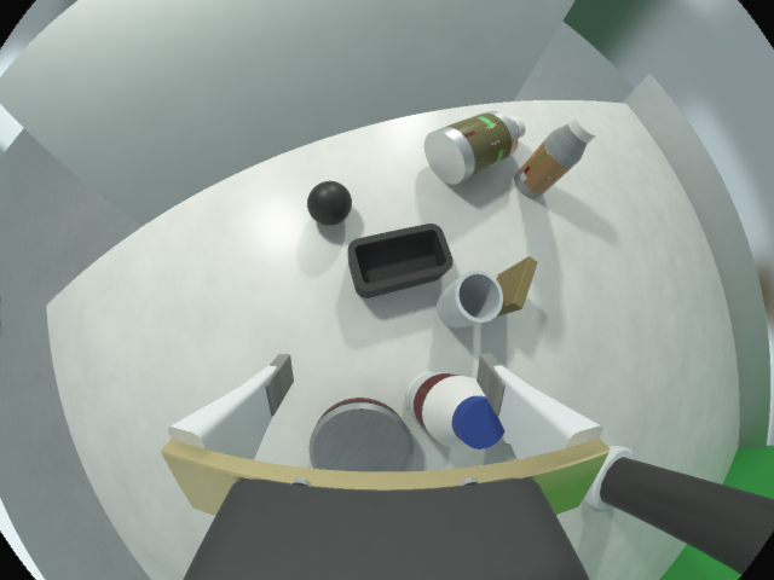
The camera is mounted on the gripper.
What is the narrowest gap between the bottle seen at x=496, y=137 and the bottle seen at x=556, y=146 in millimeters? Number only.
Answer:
18
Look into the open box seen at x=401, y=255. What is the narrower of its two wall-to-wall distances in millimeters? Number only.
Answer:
35
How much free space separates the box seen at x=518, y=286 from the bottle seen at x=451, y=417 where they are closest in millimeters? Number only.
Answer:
70
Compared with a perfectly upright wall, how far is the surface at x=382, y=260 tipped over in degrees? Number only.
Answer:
90
